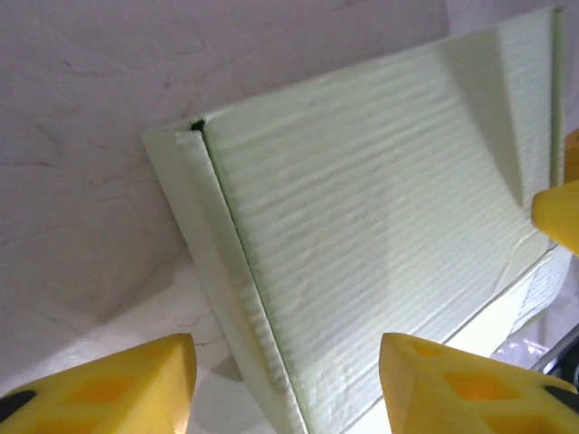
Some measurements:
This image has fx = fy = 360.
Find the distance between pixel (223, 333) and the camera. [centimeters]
It's roughly 12.6 centimeters from the lens.

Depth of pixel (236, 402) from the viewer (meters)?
I'd estimate 0.134 meters.

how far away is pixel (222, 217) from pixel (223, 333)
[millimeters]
It's about 65 millimeters.

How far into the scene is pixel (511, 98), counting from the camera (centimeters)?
Maybe 12.2 centimeters.

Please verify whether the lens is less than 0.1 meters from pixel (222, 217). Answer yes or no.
yes

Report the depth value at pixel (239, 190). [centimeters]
I'd estimate 7.6 centimeters.

